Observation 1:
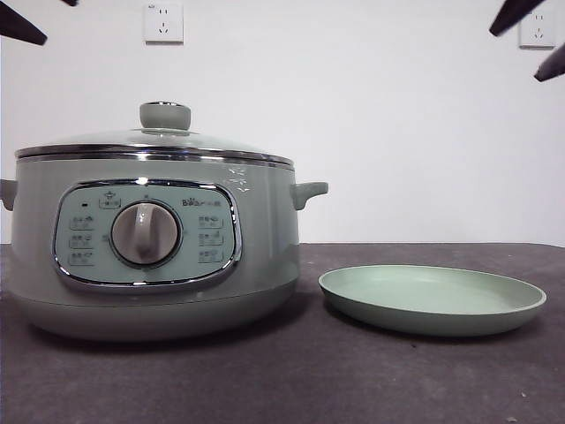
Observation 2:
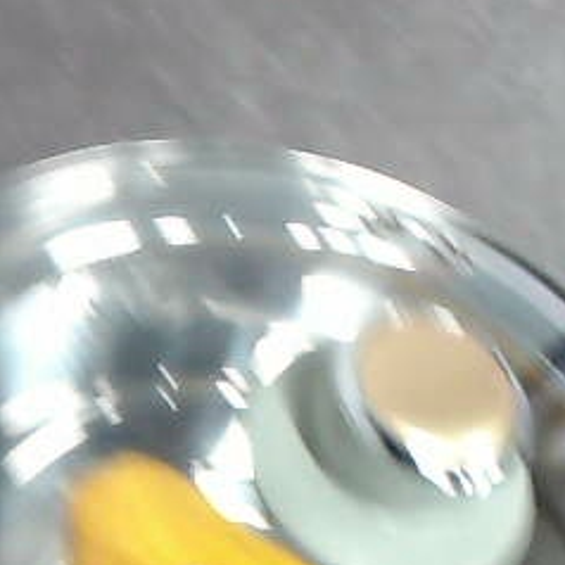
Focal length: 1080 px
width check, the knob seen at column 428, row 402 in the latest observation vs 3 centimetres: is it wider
Yes
